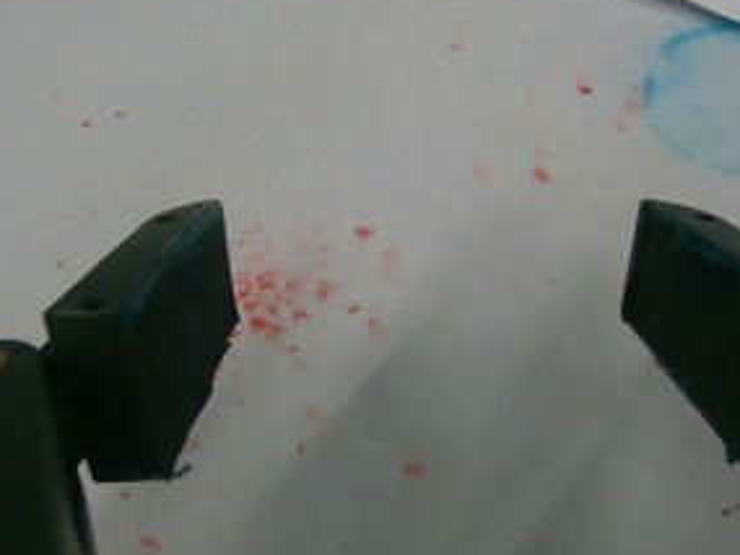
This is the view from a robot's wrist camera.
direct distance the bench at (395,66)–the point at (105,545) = 14.2 cm.
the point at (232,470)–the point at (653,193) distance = 11.3 cm.
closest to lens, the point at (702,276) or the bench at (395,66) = The point at (702,276).
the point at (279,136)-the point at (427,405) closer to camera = The point at (427,405).
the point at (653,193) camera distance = 12.6 cm.
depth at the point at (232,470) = 12.3 cm.
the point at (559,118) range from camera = 14.2 cm.
